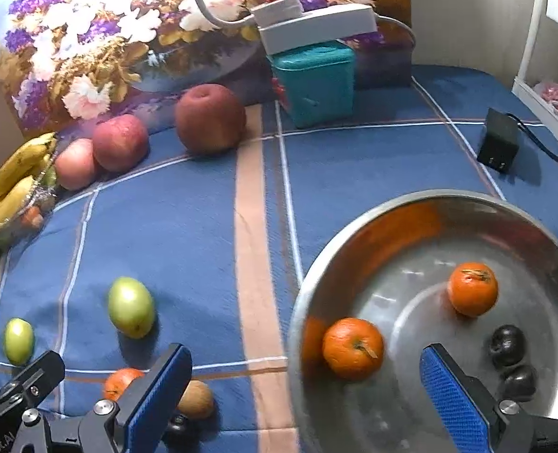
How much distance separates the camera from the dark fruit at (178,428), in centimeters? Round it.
~14 cm
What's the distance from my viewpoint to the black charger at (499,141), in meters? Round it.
~0.21 m
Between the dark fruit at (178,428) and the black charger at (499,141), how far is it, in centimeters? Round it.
~35 cm
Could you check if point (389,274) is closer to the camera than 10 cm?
No
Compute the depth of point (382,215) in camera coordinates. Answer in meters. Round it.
~0.19 m
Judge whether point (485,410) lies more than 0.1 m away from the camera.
No
